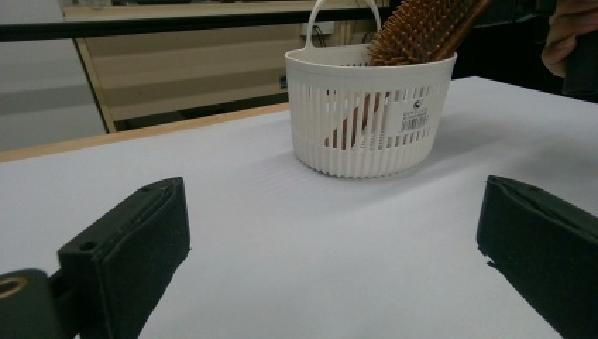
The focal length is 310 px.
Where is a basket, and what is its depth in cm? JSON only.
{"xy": [342, 89], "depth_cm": 24.1}
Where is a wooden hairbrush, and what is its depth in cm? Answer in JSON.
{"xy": [425, 31], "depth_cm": 28.6}
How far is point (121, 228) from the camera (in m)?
0.062
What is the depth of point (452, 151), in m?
0.329
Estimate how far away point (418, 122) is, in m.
0.264
